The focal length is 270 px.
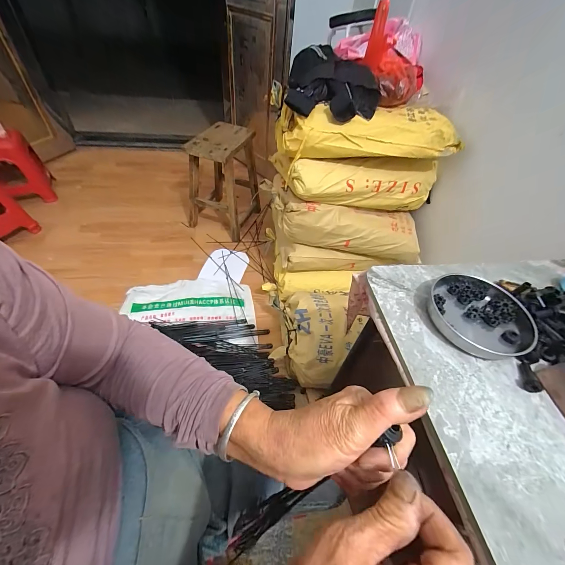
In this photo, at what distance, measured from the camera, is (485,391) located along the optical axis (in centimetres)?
34.0

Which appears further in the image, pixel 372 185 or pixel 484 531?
pixel 372 185

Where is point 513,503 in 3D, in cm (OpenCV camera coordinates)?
(22.7, 21.7, 26.7)

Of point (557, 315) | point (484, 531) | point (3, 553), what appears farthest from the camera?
point (557, 315)

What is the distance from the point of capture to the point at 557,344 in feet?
1.25

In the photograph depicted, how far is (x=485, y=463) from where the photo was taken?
287 millimetres

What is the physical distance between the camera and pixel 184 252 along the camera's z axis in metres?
1.62

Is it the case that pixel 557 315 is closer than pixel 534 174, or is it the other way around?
pixel 557 315

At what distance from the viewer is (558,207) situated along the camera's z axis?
1407mm

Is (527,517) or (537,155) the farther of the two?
(537,155)

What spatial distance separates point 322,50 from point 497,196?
123.4 cm

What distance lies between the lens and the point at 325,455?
180 mm

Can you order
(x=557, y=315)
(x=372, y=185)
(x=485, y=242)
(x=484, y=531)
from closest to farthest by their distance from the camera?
(x=484, y=531) < (x=557, y=315) < (x=372, y=185) < (x=485, y=242)

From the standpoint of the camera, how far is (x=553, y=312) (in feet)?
1.36

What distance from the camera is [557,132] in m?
1.24

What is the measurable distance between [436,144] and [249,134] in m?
0.97

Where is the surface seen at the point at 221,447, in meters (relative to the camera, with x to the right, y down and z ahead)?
(-0.049, 0.134, 0.221)

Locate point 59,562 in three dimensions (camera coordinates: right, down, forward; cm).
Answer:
(-13.3, 16.7, 16.2)

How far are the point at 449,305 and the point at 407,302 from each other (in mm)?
70

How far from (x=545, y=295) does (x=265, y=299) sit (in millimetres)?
1075

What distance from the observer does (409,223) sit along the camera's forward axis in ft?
4.10

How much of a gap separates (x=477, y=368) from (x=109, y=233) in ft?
6.30

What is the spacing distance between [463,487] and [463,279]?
0.30 metres
